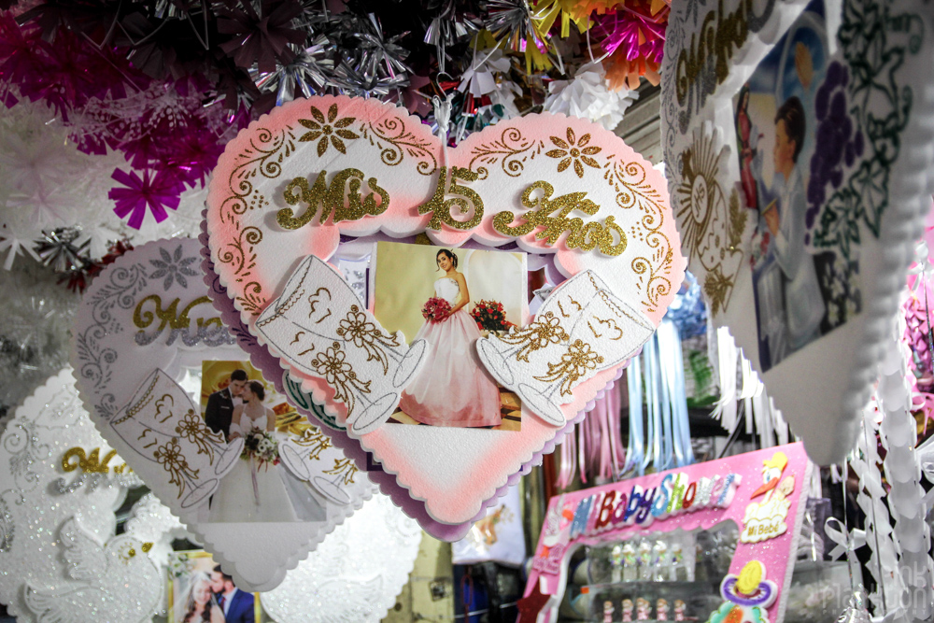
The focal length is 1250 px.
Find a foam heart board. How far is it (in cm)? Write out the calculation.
Pixel: (464, 216)
Opposite edges: (206, 231), (651, 328)
Size in the image = sqrt((651 - 206)**2 + (328 - 231)**2) = 455 px
True size ~ 42.3 cm
Distance from the camera = focal length * true size / size in the image = 1250 * 42.3 / 455 = 116.2 cm
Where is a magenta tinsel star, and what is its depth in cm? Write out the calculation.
Pixel: (145, 195)
Opposite edges: (110, 198), (183, 190)
Size in the image = sqrt((183 - 110)**2 + (198 - 190)**2) = 73 px
True size ~ 8.7 cm
Distance from the camera = focal length * true size / size in the image = 1250 * 8.7 / 73 = 149.0 cm
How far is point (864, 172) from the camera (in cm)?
77.7
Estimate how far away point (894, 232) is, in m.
0.76
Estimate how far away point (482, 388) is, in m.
1.16
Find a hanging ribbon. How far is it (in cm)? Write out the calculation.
Pixel: (676, 390)
Opposite edges: (665, 319), (684, 465)
Size in the image = sqrt((684 - 665)**2 + (465 - 319)**2) = 147 px
True size ~ 21.0 cm
Distance from the camera = focal length * true size / size in the image = 1250 * 21.0 / 147 = 178.6 cm
